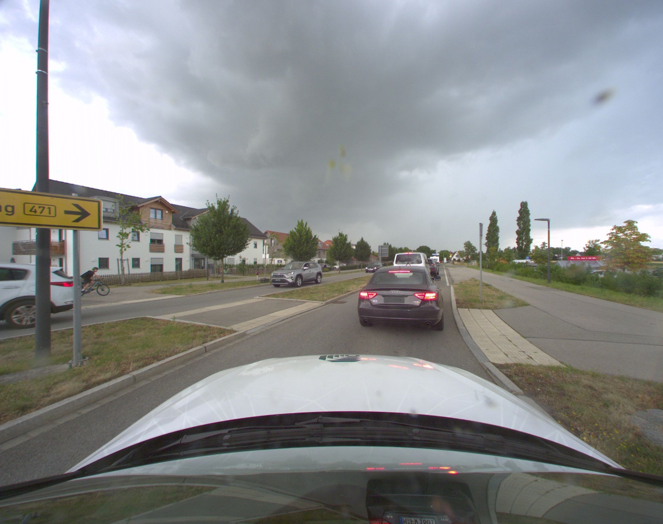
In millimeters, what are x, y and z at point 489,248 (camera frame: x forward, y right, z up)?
(69465, 42909, 3413)

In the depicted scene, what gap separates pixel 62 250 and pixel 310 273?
24.8 meters

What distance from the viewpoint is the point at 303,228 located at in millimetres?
30617

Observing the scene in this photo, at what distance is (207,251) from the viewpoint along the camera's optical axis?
61.4 feet

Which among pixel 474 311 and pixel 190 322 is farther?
pixel 474 311

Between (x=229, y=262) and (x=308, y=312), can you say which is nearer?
(x=308, y=312)

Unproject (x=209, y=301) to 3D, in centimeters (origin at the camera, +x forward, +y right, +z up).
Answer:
(1032, -526, -169)

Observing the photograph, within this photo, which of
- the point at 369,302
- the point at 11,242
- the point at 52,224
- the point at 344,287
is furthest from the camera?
the point at 11,242

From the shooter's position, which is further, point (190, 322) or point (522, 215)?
point (522, 215)

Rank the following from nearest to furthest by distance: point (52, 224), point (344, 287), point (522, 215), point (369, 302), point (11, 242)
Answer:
point (52, 224) < point (369, 302) < point (344, 287) < point (11, 242) < point (522, 215)

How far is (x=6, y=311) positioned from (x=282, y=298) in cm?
705

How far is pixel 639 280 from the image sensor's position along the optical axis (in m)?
12.1

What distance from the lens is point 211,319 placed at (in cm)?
673

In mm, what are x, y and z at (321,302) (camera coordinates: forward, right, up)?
(9301, -548, -1533)

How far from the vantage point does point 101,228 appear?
12.0ft

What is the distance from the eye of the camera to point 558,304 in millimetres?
7747

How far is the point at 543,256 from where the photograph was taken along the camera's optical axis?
30.4 metres

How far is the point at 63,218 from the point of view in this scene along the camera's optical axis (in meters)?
3.39

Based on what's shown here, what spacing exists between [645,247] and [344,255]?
31048 mm

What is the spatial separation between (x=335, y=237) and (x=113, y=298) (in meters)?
32.0

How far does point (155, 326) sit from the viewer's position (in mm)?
5863

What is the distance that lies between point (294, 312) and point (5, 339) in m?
5.85

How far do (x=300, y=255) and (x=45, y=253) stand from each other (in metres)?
23.0
